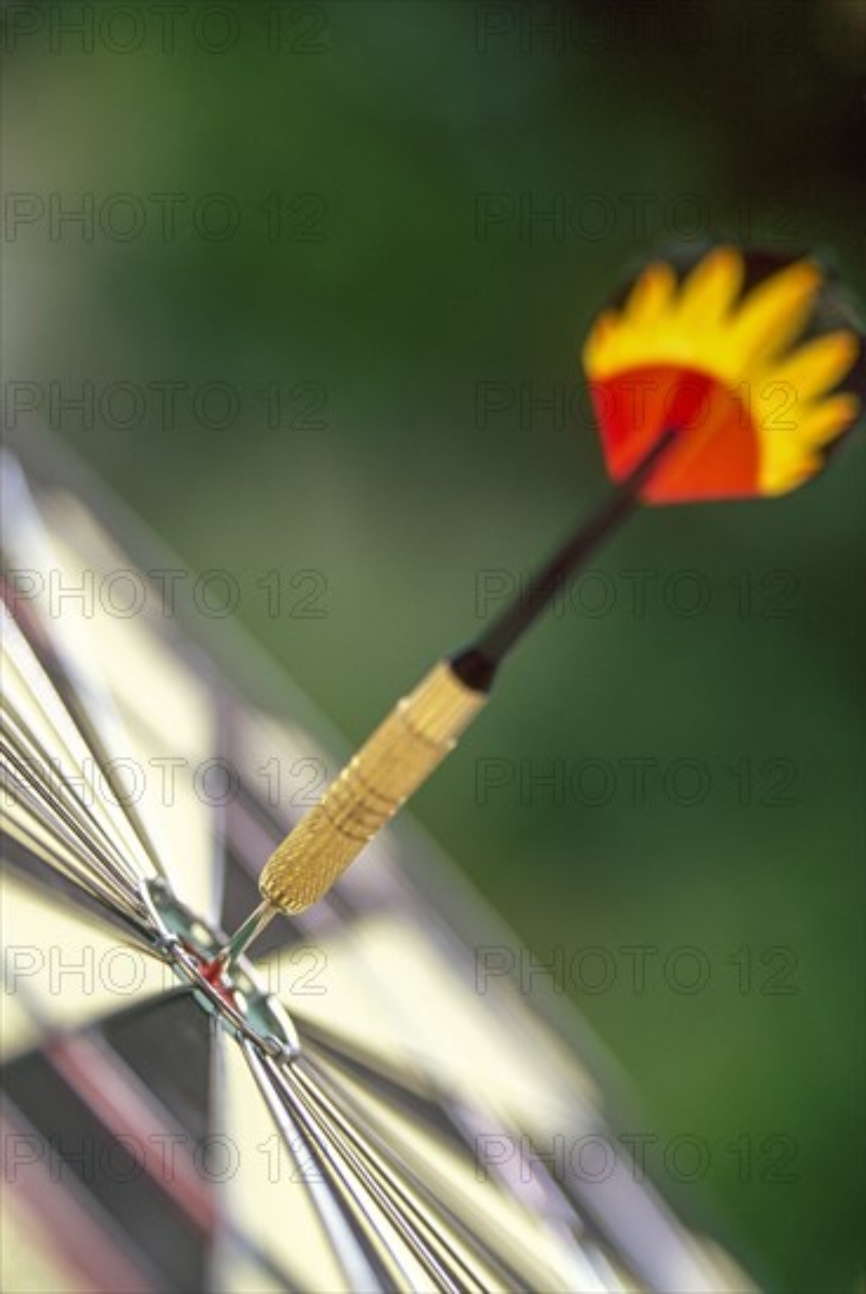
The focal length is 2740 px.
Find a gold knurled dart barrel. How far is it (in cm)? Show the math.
Position in the image: (370, 789)
Edges: (271, 906), (462, 683)
Span in the image = √((462 - 271)² + (906 - 683)²) = 294 px
Physical span ≈ 4.4 cm
Depth = focal length × physical span / span in the image = 2740 × 4.4 / 294 = 41.0 cm
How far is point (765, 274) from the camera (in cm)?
38.7
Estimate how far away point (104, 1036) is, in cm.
41.9
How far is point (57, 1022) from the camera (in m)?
0.414
